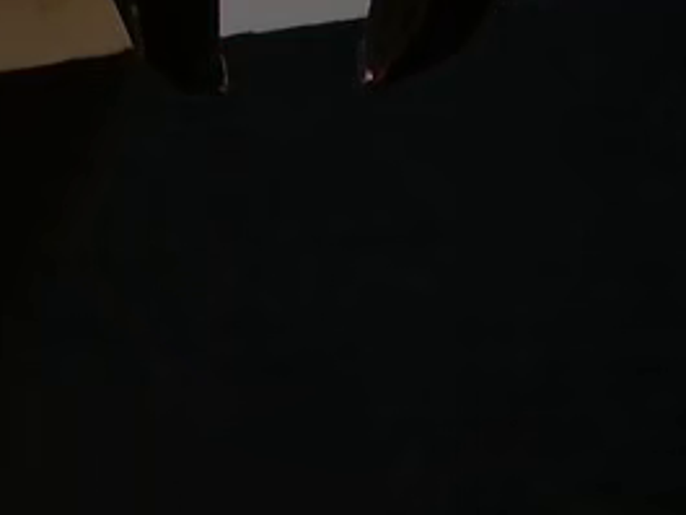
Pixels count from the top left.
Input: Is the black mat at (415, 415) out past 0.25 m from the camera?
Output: yes
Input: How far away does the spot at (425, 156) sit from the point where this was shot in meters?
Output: 0.667 m
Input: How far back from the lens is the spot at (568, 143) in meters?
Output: 0.651 m
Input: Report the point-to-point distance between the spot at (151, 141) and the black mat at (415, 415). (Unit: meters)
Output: 0.270 m
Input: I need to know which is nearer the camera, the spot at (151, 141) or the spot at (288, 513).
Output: the spot at (288, 513)
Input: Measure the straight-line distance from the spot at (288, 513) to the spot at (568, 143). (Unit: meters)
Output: 0.281 m
